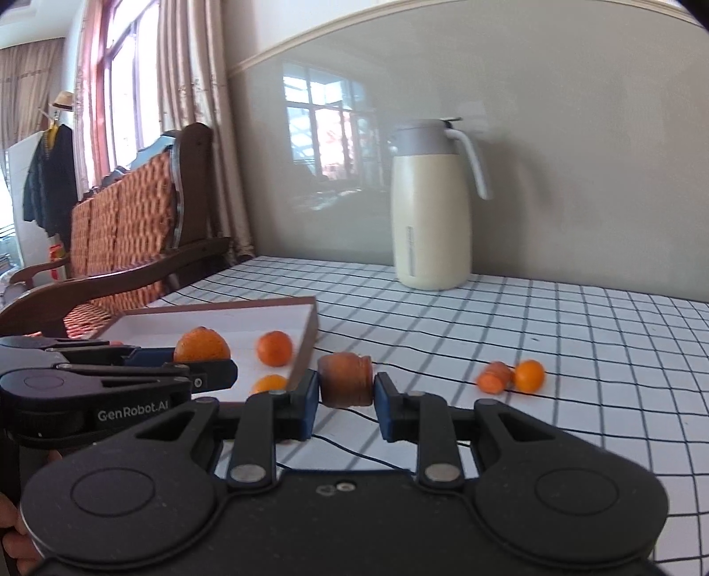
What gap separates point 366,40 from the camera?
0.54 metres

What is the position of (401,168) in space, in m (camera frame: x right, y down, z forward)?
(0.085, -0.211, 0.489)

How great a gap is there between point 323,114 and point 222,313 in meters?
0.51

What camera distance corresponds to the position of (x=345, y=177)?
0.70 m

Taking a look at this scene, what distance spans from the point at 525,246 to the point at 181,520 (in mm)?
627

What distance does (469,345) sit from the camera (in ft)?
1.20

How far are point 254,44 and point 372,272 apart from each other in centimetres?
73.9

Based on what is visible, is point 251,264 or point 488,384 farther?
point 251,264

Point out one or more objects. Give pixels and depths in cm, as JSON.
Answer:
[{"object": "brownish fruit", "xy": [346, 383], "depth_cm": 13.8}]

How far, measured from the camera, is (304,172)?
751 millimetres

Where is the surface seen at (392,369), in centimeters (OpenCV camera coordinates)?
(4.7, 7.1, 34.5)

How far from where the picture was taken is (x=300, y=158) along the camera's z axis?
2.439 feet

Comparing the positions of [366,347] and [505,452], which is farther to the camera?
[366,347]

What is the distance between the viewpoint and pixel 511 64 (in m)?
0.42

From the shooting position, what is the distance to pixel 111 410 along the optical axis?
0.09 metres

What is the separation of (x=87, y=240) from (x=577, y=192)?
1961 mm

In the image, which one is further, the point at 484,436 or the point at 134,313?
the point at 134,313

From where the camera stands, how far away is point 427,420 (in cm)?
8.0
